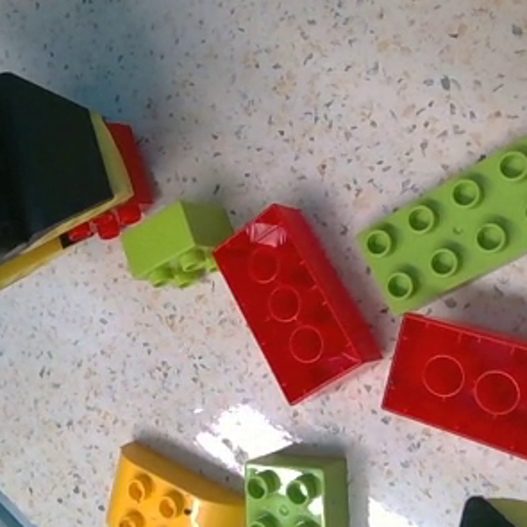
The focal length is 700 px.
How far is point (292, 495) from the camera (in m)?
0.239
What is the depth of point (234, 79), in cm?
28.4
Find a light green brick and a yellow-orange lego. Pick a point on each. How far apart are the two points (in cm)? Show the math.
Light green brick: at (167, 247), depth ≈ 26.0 cm
Yellow-orange lego: at (175, 515), depth ≈ 26.7 cm
Offset in the image plane ≈ 10.2 cm
Depth offset = 26.7 − 26.0 = 0.7 cm
Total distance = √(offset in the image plane² + depth offset²) = √(10.2² + 0.7²) = 10.2 cm
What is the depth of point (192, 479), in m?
0.279
